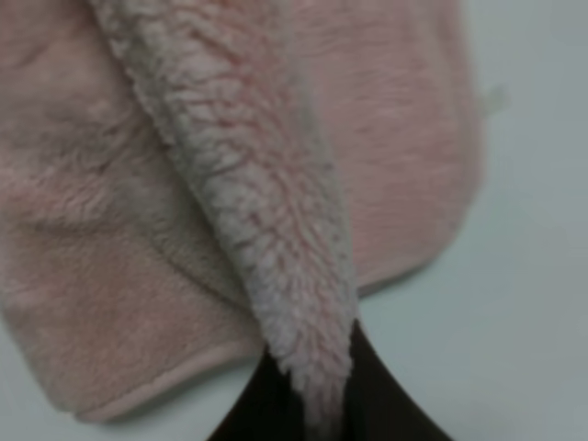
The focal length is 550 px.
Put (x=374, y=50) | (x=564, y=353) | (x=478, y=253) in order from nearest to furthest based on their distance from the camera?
(x=564, y=353) < (x=374, y=50) < (x=478, y=253)

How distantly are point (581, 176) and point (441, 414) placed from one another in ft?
0.34

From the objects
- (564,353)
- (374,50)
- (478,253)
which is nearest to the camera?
(564,353)

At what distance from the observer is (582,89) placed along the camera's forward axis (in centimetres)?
20.2

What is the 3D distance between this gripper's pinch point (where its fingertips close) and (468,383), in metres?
0.12

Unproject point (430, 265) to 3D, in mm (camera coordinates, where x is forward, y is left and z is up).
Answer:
(200, -50, -14)

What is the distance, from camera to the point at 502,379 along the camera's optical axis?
21.3 cm

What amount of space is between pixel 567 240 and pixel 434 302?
5.7cm

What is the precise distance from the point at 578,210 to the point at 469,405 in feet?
0.28

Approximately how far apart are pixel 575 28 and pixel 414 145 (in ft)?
0.26

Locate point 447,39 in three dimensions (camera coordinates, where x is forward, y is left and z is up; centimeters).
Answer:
(17.6, -4.9, 5.9)

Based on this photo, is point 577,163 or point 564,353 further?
point 577,163

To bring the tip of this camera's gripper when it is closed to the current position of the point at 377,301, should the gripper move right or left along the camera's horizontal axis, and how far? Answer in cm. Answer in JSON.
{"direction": "right", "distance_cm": 2.6}

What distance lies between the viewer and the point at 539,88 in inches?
7.78

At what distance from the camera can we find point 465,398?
212 mm

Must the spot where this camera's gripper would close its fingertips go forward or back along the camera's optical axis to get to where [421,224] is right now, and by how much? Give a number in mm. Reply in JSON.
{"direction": "forward", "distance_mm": 58}

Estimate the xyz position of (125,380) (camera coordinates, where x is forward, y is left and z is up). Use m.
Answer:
(0.155, 0.046, -0.043)

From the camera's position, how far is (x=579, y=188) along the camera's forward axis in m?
0.21

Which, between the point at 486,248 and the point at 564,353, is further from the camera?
the point at 486,248

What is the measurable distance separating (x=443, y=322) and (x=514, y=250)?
0.04m

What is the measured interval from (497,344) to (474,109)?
0.09 metres

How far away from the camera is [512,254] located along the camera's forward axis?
0.21 meters

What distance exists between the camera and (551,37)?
0.643 feet

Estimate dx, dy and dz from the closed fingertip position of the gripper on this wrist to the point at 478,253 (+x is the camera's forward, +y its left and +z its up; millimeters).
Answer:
(84, -64, 20)

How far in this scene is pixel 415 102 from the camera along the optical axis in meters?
0.17

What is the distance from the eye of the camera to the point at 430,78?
0.17 metres
